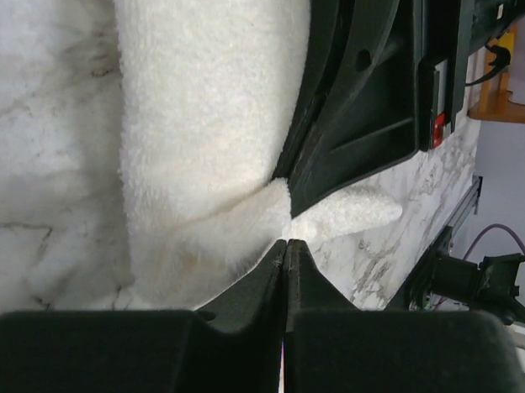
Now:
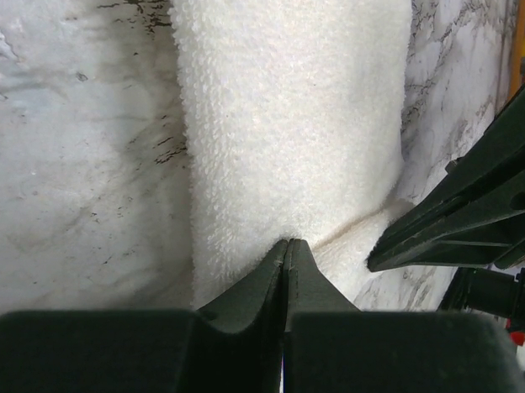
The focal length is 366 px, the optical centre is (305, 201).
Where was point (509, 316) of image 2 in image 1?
[469, 300]
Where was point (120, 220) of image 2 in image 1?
[54, 119]
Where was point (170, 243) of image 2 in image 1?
[104, 152]
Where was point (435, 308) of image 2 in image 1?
[397, 287]
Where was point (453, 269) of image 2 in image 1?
[418, 253]
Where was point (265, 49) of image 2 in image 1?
out of view
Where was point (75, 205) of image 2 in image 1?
[9, 95]
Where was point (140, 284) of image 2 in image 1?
[72, 183]
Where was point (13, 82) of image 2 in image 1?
out of view
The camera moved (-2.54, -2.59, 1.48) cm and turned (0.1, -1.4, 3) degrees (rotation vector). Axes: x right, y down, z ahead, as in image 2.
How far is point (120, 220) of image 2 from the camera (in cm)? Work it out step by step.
Match in image 1: (54, 119)
Lens distortion: small
With the camera's turn undone = (54, 119) rotated by (-0.1, 1.4, -3) degrees = (63, 134)
Disparity in y = 134 - 220 = -86 px
Pixels from centre = 134 - 201 = -67 px
Depth = (focal length * move down - pixels from centre * move ahead) / disparity = (366 * (-2.59) - (-67) * 1.48) / (-86) = (-947.94 - (-99.16)) / (-86) = -848.78 / (-86) = 9.9 cm
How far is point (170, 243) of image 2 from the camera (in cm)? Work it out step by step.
Match in image 1: (104, 152)
Lens distortion: small
With the camera's turn undone = (104, 152) rotated by (-0.1, 1.4, -3) degrees = (113, 163)
Disparity in y = 163 - 243 = -80 px
Pixels from centre = 163 - 201 = -38 px
Depth = (focal length * move down - pixels from centre * move ahead) / disparity = (366 * (-2.59) - (-38) * 1.48) / (-80) = (-947.94 - (-56.24)) / (-80) = -891.7 / (-80) = 11.1 cm
